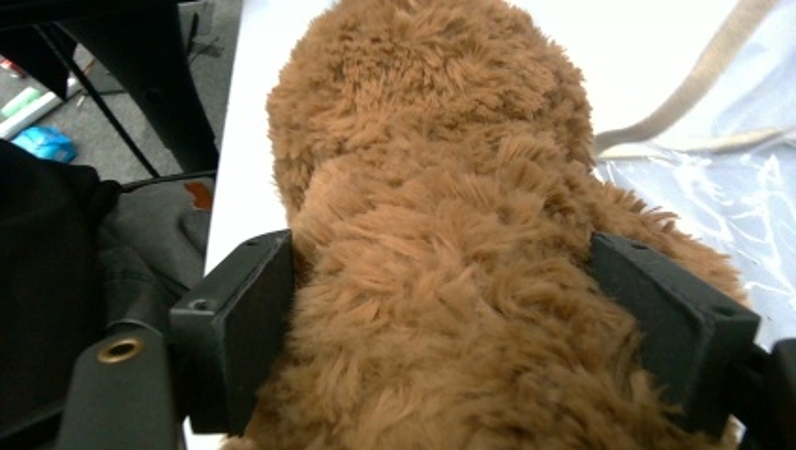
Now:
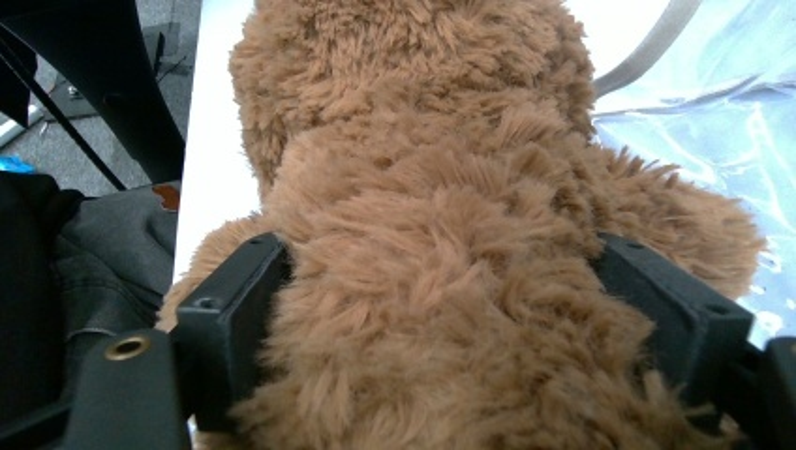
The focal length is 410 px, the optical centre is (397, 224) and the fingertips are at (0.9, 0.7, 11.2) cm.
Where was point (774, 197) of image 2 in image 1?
[776, 254]
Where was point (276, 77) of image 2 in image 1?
[308, 113]
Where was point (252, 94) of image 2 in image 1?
[285, 129]
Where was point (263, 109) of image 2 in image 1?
[295, 142]
